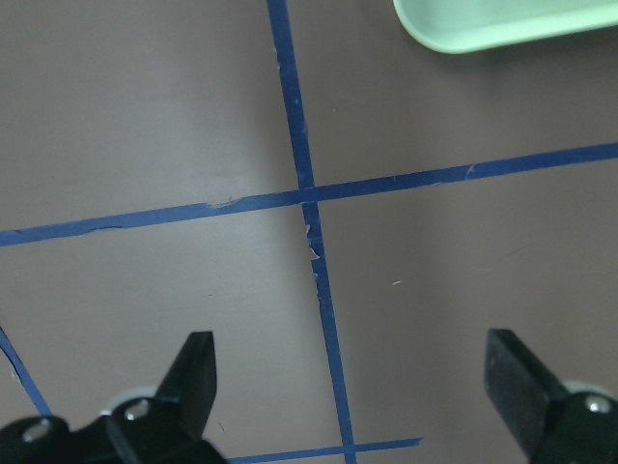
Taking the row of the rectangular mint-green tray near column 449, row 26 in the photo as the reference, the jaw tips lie below it.
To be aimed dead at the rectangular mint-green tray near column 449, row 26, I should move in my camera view up.
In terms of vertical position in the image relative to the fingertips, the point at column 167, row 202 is further up.
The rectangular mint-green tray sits 9.3 in from the camera.
